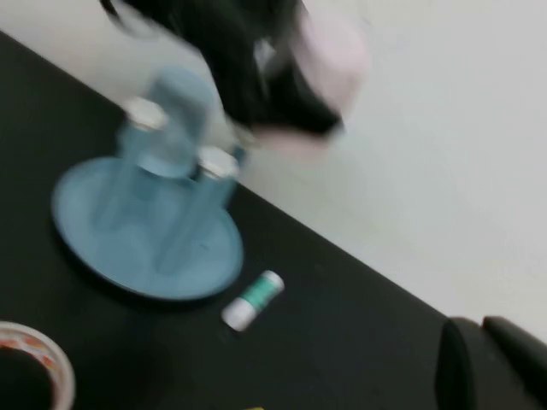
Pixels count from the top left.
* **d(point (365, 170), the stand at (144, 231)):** 0.248 m.
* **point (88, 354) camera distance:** 0.381 m.
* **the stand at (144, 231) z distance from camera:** 0.487 m.
